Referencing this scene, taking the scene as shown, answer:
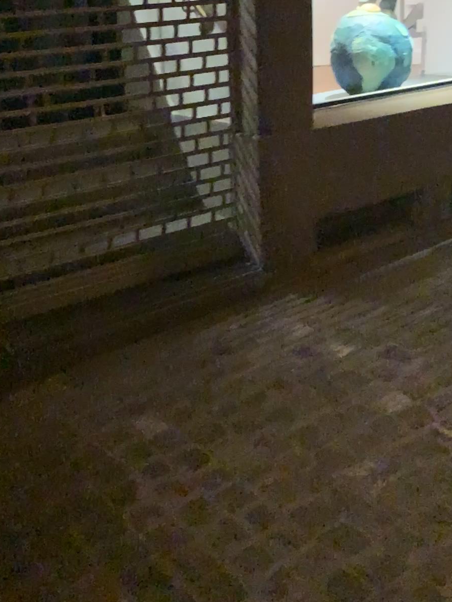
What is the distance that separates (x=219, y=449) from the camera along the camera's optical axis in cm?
233

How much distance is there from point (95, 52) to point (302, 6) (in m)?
0.81

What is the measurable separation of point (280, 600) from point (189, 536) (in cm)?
30

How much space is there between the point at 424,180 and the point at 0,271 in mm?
1987

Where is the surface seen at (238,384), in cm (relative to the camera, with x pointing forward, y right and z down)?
(265, 4, 27)

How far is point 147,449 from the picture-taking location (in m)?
2.35

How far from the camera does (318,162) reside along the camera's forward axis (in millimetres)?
3289

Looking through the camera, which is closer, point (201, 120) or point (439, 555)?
point (439, 555)

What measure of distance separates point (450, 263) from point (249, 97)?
1.12m

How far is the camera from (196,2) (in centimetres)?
298

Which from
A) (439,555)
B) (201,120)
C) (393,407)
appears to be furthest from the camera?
(201,120)

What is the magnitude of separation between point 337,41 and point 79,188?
1.70m

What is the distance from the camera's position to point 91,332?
9.46ft

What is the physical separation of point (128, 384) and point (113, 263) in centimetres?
57

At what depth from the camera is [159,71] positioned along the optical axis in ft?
9.63

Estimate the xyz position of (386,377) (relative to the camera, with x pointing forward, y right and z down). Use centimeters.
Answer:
(263, 52, 25)

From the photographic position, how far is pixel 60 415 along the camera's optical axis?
254cm

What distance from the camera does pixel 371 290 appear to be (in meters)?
3.23

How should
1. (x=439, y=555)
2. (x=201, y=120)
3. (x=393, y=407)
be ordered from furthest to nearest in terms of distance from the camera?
(x=201, y=120), (x=393, y=407), (x=439, y=555)

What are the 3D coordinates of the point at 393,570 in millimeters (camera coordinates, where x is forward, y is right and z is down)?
(1876, 382, 613)

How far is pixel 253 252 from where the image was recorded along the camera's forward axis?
3.26m
